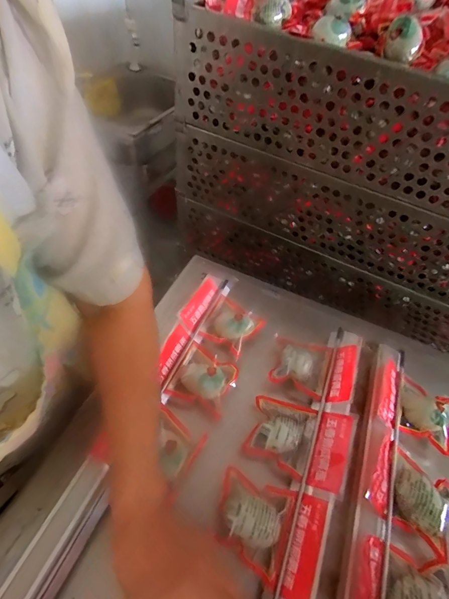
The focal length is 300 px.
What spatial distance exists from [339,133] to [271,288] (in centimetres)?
26.7

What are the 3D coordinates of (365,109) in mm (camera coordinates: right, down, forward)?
(208, -279, 445)

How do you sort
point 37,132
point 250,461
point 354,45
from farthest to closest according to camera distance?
point 354,45 > point 250,461 > point 37,132

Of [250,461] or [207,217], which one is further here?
[207,217]

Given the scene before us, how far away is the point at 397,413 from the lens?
1.295 feet

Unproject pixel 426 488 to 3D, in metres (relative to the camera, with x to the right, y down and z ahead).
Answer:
(0.225, 0.211, 0.337)

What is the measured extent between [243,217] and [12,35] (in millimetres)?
546

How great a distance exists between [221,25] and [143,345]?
48.3 centimetres

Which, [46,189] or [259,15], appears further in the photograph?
[259,15]

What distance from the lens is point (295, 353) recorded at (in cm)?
42.2

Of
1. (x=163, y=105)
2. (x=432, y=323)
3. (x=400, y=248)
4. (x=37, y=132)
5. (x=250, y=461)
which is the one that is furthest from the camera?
(x=163, y=105)

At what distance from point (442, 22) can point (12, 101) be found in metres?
0.65

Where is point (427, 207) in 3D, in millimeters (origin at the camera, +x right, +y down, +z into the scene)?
(322, -145, 479)

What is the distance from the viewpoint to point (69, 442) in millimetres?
361

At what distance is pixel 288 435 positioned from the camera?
0.36 m

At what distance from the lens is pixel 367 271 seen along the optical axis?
616 millimetres

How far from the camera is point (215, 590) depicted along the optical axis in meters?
0.25

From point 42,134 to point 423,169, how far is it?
0.50m

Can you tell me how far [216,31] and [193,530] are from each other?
2.077 feet

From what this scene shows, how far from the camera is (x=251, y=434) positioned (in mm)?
376

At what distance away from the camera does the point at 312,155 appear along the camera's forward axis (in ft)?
1.67

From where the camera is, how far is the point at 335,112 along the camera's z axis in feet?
1.48

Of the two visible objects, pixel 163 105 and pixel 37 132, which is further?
pixel 163 105
